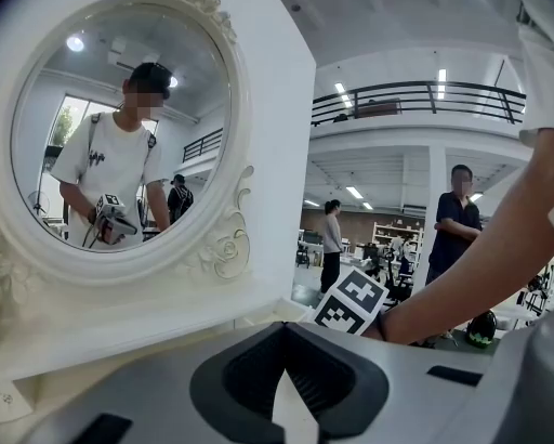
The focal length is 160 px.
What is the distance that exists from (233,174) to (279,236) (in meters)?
0.311

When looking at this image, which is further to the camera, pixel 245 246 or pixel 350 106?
pixel 350 106

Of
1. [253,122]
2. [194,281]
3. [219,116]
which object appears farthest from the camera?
[253,122]

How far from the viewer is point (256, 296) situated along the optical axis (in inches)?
14.06

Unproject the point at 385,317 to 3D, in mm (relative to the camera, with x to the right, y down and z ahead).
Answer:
(141, 121, 162)

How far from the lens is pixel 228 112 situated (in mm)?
385

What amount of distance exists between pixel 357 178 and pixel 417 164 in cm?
150.9

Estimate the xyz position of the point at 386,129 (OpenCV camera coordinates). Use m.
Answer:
(1.562, -1.397, 1.957)

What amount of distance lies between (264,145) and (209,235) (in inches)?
12.80

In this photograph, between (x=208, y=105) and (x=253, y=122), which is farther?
(x=253, y=122)

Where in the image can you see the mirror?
[117,127]

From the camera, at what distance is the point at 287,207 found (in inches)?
25.54

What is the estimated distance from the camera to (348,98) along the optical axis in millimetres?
2608

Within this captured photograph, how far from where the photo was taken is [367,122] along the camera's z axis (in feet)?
6.860

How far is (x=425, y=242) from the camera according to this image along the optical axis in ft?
5.114

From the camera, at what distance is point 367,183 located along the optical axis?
3905mm

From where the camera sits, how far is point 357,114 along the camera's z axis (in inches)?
94.27

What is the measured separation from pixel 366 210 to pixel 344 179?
191.8cm
